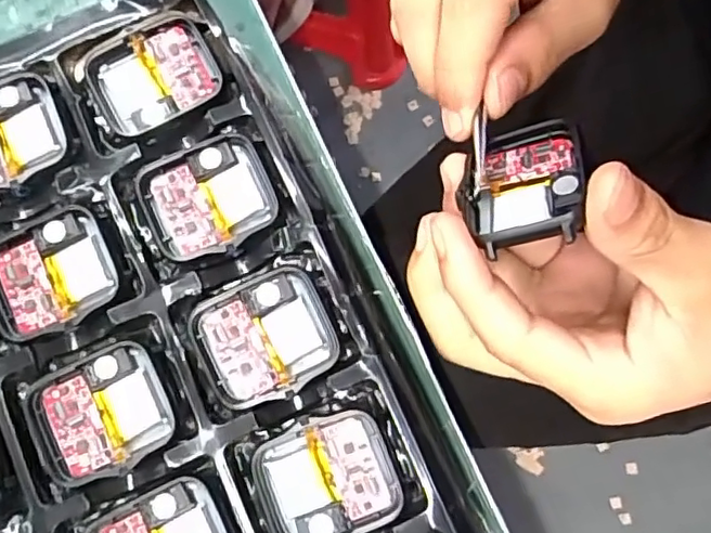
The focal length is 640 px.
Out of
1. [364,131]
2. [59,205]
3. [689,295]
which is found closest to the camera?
[689,295]

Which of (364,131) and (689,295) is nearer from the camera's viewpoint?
(689,295)

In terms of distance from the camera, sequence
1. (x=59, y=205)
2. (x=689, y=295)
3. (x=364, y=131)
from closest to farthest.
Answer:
(x=689, y=295) < (x=59, y=205) < (x=364, y=131)

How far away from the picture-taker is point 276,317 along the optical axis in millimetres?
211

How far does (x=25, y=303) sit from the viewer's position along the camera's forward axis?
213 mm

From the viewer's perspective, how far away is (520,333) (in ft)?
0.634

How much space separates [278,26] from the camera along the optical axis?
92.1 cm

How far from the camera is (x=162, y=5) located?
229 mm

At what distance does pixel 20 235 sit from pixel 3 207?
0.014 metres

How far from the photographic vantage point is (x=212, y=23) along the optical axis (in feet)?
0.752

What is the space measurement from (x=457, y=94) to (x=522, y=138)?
0.025 m

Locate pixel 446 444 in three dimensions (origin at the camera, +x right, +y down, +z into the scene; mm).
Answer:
(36, 70, 253)

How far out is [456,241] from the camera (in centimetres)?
19.0

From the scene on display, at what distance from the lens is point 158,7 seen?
22.9 cm

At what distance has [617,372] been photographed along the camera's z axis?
0.199 meters

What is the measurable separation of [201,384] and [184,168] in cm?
7.3

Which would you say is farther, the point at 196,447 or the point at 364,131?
the point at 364,131

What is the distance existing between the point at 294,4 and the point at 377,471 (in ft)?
2.780

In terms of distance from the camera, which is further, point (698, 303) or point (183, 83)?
point (183, 83)

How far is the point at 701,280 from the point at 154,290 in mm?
170

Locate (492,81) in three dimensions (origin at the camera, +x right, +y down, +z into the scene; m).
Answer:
(0.044, -0.059, 0.207)

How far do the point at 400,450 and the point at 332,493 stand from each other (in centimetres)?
2.6

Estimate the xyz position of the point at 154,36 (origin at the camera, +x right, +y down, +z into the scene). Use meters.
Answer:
(-0.071, -0.082, 0.229)
